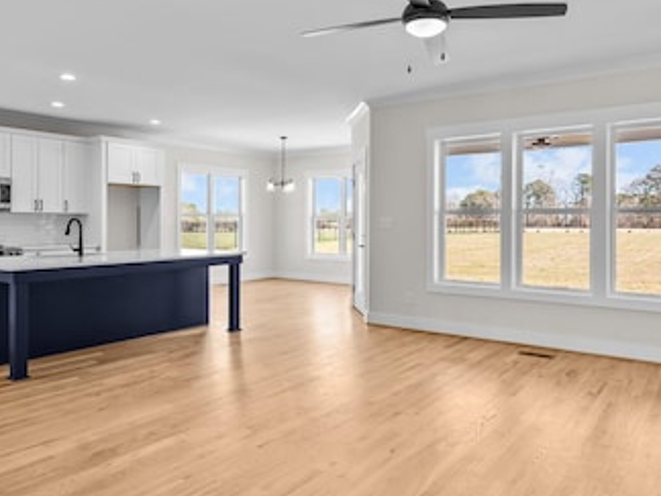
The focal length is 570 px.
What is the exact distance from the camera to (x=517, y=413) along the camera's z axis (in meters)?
3.61

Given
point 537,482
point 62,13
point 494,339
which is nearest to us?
point 537,482

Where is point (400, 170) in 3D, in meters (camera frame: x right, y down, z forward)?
(0.82, -0.90, 6.50)

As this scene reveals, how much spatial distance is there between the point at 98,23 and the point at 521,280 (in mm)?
4362

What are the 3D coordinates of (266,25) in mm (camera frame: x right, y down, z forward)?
(-464, -1631, 4109)

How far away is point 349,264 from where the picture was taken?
424 inches

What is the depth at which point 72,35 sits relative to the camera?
175 inches

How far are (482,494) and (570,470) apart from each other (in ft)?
1.83

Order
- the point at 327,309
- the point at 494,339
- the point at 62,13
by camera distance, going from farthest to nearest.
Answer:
the point at 327,309 → the point at 494,339 → the point at 62,13

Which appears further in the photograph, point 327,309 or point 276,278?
point 276,278

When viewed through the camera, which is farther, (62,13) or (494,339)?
(494,339)

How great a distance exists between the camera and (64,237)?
826cm

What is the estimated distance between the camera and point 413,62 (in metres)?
5.03

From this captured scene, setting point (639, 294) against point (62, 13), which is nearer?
point (62, 13)

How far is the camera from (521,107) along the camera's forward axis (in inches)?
218

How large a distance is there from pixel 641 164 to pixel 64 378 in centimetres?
512

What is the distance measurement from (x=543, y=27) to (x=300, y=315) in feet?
15.1

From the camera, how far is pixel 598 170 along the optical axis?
5.07 metres

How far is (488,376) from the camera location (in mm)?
4454

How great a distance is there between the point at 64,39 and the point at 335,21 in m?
2.22

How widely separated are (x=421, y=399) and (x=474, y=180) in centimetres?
290

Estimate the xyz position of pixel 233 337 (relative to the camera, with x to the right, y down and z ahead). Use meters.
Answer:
(-1.00, 0.93, 5.98)

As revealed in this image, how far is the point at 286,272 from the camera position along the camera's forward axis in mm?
11666
